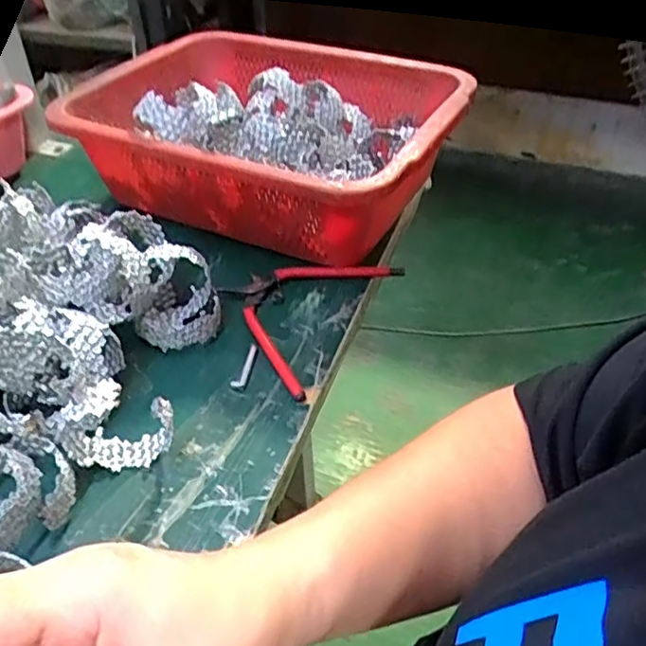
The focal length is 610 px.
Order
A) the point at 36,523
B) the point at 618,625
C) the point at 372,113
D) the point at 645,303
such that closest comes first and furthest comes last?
the point at 618,625 < the point at 36,523 < the point at 372,113 < the point at 645,303

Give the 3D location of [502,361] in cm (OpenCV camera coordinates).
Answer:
(40.0, 8.5, 136.7)

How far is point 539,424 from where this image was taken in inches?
11.97

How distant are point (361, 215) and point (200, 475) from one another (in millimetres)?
213

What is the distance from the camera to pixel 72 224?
0.472m

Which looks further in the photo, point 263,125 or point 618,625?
point 263,125

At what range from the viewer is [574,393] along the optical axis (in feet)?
0.932

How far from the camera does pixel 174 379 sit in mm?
432

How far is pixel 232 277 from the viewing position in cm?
51.5

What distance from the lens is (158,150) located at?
48.4 cm

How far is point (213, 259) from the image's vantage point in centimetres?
52.4

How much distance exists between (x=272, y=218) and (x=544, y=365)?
1088 millimetres

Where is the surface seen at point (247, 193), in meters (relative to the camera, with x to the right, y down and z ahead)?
(-0.059, -0.101, 0.481)

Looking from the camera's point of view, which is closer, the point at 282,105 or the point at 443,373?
the point at 282,105

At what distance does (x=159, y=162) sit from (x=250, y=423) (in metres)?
0.235

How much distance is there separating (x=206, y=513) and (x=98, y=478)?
7.3cm

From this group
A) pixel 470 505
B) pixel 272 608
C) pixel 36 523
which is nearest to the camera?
pixel 272 608

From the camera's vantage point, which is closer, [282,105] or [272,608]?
[272,608]

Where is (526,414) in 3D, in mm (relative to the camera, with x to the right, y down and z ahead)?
(105, 47, 317)

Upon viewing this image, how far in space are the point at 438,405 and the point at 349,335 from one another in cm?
92.3

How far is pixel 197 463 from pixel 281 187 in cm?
20.4

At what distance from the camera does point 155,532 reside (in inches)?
13.57

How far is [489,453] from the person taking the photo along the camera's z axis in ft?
1.000
